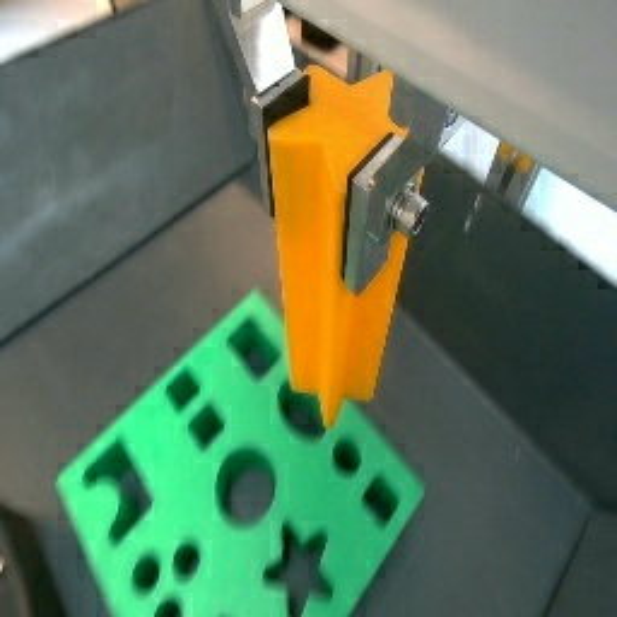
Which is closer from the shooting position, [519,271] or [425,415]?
[519,271]

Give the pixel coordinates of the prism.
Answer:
[326, 290]

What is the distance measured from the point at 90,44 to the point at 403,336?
18.57 inches

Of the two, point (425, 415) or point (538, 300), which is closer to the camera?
point (538, 300)

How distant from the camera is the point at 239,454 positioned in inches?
13.96

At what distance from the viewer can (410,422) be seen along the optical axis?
0.410 meters

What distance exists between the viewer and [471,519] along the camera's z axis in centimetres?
36.7

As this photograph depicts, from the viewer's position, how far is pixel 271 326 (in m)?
0.411

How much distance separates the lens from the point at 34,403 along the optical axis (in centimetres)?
41.6

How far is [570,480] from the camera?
383mm

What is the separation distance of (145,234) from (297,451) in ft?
1.075

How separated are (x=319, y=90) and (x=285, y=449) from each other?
0.261m

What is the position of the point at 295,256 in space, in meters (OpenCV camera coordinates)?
(-0.003, -0.016, 0.156)

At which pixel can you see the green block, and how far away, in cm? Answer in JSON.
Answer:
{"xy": [314, 483], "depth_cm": 33.4}

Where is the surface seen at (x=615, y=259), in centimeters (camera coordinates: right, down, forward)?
(42.1, -4.9, 49.9)

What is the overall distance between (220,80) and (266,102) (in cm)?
48.4

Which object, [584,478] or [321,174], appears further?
[584,478]

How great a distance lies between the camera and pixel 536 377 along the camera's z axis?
370 millimetres

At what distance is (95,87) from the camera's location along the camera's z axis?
47.3 cm
